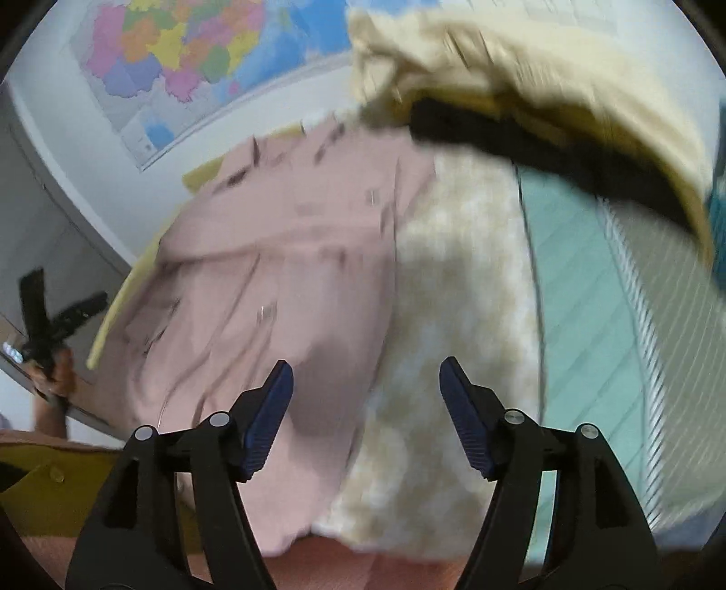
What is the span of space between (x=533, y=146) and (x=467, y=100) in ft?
0.34

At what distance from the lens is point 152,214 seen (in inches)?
32.98

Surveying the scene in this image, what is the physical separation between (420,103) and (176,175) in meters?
0.74

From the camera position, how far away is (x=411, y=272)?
0.22 meters

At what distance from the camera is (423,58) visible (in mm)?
256

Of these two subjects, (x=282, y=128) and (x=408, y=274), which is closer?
(x=408, y=274)

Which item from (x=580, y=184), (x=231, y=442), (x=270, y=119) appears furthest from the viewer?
(x=270, y=119)

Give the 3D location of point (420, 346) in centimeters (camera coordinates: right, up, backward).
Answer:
(3.8, -3.3, -18.2)

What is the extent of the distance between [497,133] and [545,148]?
0.07 metres

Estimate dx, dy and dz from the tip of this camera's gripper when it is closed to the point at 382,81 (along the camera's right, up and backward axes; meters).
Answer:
(0.026, 0.337, -0.178)

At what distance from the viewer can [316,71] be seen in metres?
0.39

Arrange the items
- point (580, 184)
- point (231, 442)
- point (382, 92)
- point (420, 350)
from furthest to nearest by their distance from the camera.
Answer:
point (382, 92), point (580, 184), point (420, 350), point (231, 442)

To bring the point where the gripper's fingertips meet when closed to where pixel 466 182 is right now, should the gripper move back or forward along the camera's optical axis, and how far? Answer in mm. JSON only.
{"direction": "forward", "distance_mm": 137}

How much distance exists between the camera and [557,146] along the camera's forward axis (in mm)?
254

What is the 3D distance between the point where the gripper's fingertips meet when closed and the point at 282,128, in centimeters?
57.1

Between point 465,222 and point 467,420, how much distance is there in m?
0.19

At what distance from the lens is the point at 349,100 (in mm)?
432

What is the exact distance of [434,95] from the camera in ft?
0.99

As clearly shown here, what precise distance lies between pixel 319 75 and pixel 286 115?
0.12 meters

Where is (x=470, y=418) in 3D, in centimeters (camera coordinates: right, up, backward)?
(3.4, -3.9, -7.8)

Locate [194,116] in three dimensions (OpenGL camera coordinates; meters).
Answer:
(-0.411, 0.439, -0.486)

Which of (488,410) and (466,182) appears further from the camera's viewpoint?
(466,182)

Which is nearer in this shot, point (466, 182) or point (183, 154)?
point (466, 182)

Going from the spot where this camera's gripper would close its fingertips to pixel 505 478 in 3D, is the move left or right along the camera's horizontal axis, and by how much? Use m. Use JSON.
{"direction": "right", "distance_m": 0.033}

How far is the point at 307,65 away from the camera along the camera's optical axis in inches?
14.90

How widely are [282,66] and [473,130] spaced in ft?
1.25

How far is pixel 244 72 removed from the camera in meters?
0.39
